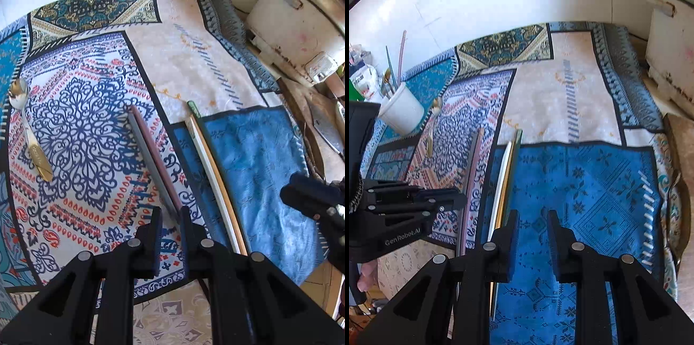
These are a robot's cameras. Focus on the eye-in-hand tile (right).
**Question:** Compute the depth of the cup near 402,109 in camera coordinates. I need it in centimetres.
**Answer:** about 24.3 centimetres

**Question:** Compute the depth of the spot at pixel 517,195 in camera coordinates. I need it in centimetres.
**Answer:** about 17.8 centimetres

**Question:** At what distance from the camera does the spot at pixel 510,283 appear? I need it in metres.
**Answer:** about 0.140 metres

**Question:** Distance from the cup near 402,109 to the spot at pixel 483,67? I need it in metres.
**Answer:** about 0.209 metres

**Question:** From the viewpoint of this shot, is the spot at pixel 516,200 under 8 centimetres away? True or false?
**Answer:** false

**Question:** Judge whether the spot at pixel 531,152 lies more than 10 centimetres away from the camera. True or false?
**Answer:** true

